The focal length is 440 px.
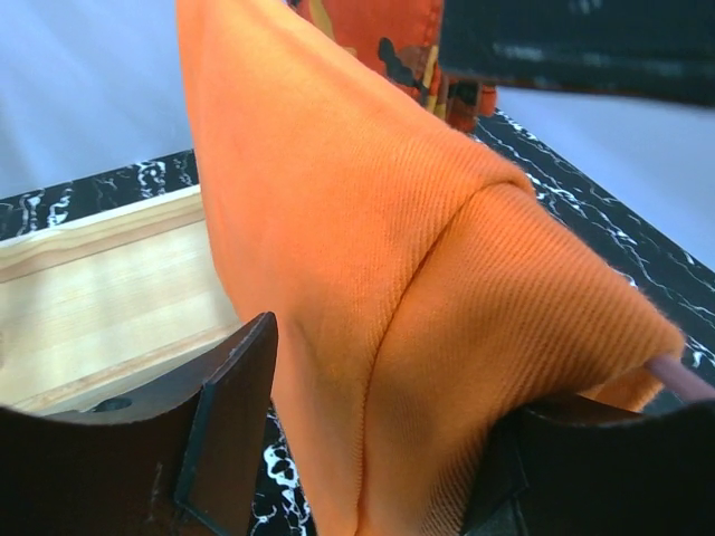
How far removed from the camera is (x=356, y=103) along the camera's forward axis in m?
0.13

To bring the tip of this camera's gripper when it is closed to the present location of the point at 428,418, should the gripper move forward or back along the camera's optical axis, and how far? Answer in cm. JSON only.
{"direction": "back", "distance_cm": 4.6}

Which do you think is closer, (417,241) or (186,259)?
(417,241)

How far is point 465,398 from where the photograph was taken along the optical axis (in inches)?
3.73

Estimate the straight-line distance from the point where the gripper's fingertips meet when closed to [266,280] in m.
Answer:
0.05

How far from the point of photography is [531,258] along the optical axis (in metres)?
0.09

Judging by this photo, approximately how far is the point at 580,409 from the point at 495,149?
0.69m

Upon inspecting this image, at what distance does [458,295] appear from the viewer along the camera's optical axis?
96 millimetres

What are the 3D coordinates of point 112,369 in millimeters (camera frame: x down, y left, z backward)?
(89, 226, -396)

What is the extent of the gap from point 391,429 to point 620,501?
0.228 feet

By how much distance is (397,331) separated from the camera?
0.356 feet

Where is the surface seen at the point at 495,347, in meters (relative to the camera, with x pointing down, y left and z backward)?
(0.016, -0.028, -0.090)

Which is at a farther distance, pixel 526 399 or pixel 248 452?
pixel 248 452

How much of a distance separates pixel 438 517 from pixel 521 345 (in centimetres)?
5.1

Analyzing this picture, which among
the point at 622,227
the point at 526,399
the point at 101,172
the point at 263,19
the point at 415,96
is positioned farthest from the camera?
the point at 101,172

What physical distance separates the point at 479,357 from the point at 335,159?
71mm

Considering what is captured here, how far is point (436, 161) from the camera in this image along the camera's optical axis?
0.344 feet

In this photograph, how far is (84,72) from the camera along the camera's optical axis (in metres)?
0.55

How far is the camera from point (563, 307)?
0.08m

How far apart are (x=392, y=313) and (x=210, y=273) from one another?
457mm

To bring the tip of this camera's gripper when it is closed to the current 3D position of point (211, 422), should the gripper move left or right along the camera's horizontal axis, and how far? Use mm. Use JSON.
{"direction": "left", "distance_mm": 26}

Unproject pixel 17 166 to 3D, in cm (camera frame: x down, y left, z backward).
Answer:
(-14.5, 47.2, -59.5)

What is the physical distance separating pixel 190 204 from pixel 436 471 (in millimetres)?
527

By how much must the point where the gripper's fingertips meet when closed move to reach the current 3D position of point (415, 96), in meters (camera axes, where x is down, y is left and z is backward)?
(-0.154, -0.045, -0.184)

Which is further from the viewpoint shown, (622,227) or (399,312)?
(622,227)

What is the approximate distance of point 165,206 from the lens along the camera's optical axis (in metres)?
0.54

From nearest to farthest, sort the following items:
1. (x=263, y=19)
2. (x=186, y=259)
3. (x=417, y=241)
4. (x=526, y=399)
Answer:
(x=526, y=399) → (x=417, y=241) → (x=263, y=19) → (x=186, y=259)
